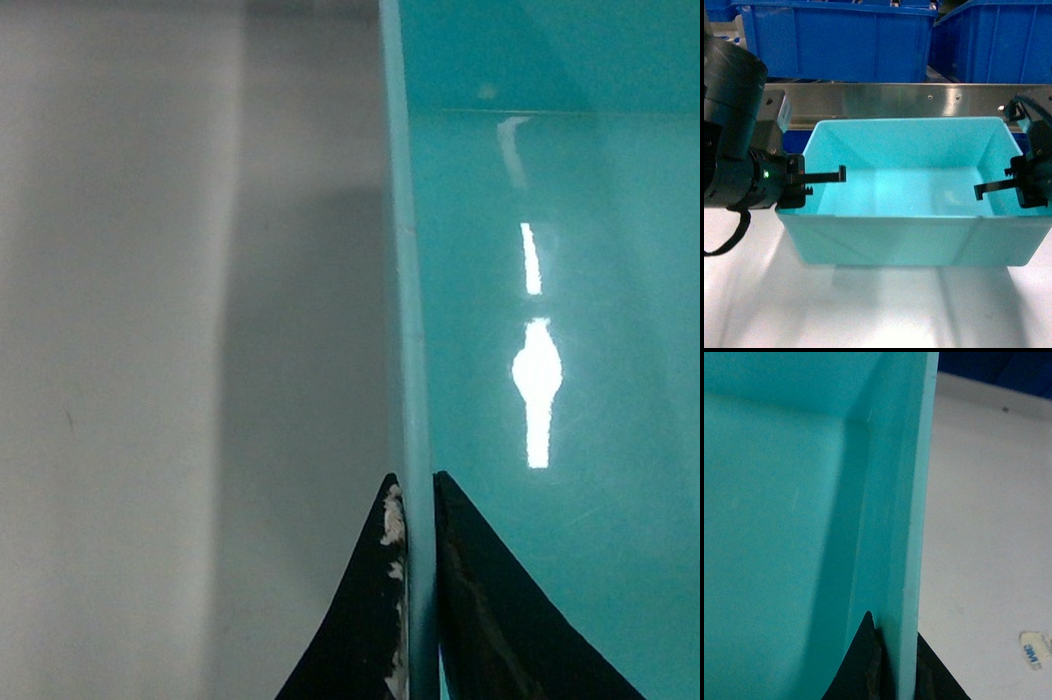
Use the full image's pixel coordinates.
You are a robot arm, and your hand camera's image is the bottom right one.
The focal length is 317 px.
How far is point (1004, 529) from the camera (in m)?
0.275
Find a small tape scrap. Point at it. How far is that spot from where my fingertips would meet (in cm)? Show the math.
Where the fingertips would meet: at (883, 617), depth: about 10.1 cm
Small tape scrap: at (1039, 648), depth: about 23.9 cm
Forward = object depth - fingertip depth = 23.9 - 10.1 = 13.8 cm
Right of the fingertips: about 13.2 cm
Down from the fingertips: about 5.5 cm
Distance = sqrt(forward^2 + right^2 + down^2) = sqrt(13.8^2 + 13.2^2 + 5.5^2) = 19.9 cm
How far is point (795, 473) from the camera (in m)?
0.195
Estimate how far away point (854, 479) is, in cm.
20.3
